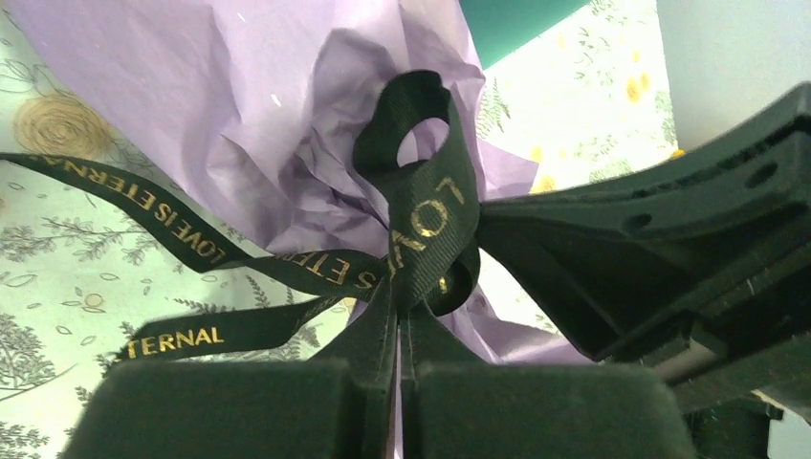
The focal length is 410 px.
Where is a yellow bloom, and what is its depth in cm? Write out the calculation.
Pixel: (60, 128)
Opposite edges: (59, 154), (66, 95)
Apparent size = √((66 - 59)² + (154 - 95)²) = 59 px
Actual size ≈ 3.2 cm
Distance from the camera = focal length × actual size / apparent size = 410 × 3.2 / 59 = 22.2 cm
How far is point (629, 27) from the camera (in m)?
0.558
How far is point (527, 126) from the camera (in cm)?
42.9
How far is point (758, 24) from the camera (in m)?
0.570
